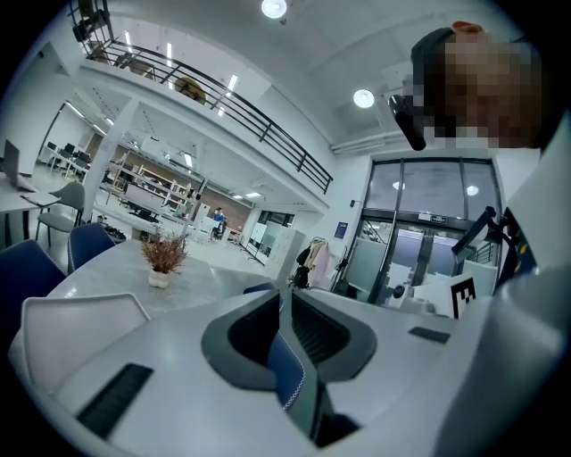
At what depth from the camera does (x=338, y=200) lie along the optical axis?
3904 mm

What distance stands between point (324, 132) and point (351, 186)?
2.069 meters

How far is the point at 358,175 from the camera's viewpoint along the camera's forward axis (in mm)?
3612

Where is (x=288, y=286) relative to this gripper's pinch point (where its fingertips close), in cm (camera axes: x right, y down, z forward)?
(12.0, 163.7, 346.4)

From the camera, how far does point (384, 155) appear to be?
3148mm

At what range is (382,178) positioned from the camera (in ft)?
10.775

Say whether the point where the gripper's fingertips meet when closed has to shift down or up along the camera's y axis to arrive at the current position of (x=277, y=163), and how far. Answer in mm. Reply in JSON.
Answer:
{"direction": "up", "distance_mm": 1453}

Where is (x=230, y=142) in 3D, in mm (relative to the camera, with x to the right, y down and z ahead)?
(-1018, -1608, 2237)

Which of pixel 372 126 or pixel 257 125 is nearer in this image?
pixel 257 125

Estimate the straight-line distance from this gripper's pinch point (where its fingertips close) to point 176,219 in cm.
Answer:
278.7

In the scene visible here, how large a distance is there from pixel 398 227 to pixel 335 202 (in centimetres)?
188.8

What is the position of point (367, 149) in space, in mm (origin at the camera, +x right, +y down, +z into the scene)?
(2657, -2466, 3576)

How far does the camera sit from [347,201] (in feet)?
11.969

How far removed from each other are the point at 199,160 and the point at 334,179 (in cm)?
440.4

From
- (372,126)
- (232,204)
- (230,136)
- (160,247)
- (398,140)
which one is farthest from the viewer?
(232,204)

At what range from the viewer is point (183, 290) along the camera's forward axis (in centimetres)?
52.6

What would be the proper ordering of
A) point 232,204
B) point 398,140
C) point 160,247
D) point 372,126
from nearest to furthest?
1. point 160,247
2. point 398,140
3. point 372,126
4. point 232,204

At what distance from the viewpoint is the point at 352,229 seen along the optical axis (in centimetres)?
328.0

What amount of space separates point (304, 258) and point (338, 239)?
104.1cm

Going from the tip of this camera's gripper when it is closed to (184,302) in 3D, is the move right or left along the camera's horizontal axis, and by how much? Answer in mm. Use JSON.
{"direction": "left", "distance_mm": 437}

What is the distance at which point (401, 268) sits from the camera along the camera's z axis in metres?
2.308

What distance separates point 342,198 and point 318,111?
282.3cm

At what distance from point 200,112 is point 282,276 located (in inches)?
177.03

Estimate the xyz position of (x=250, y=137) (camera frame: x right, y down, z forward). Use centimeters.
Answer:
(-67.0, -176.4, 236.4)

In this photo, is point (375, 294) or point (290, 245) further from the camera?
point (290, 245)

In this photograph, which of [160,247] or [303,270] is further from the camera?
[303,270]

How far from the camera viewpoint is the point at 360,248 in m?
3.144
